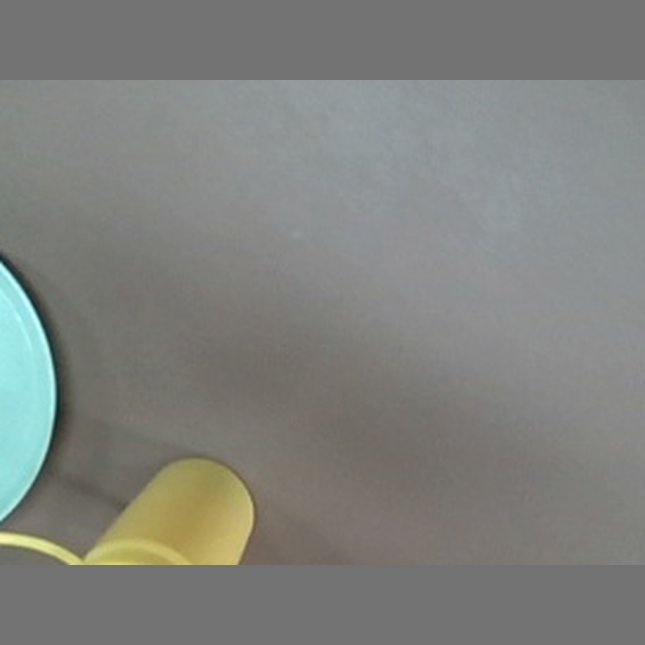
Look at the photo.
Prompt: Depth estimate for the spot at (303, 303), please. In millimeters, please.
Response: 502

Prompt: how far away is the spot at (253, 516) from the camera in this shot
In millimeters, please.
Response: 514

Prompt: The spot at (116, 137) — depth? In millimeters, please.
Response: 498

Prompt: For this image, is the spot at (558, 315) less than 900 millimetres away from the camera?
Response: yes

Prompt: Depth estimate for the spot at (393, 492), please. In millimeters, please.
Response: 510

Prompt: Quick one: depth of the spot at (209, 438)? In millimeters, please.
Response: 513

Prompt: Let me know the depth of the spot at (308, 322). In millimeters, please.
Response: 503

